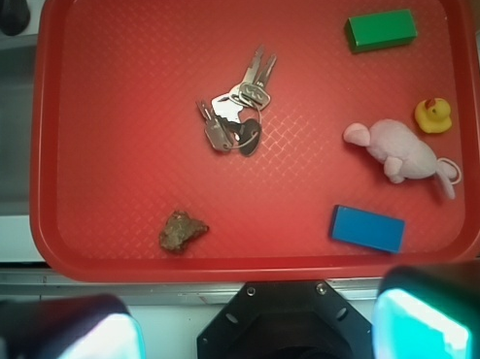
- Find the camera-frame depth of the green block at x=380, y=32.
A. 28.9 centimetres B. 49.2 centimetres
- A.
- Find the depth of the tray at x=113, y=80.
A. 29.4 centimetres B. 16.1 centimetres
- A.
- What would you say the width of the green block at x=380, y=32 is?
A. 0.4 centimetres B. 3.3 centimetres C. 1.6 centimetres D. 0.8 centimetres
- B.
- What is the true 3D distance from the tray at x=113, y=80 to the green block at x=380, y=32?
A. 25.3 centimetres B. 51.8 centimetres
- A.
